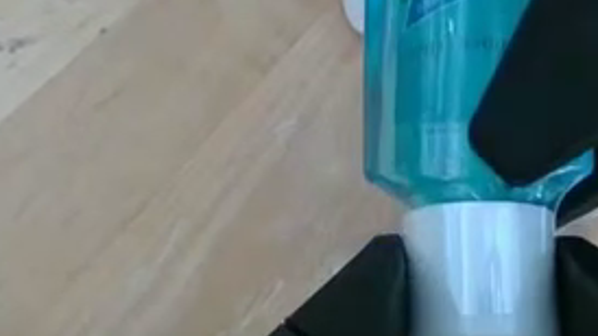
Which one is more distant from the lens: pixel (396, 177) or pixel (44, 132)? The more distant is pixel (44, 132).
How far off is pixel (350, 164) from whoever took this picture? That's 26.0 cm.
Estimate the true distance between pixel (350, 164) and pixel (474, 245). About 16.8 cm.
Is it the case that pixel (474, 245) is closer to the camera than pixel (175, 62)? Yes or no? Yes
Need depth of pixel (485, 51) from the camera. 9.7 cm, roughly.
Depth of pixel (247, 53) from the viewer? About 25.3 cm.
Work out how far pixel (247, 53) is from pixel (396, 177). It comes to 16.2 cm.
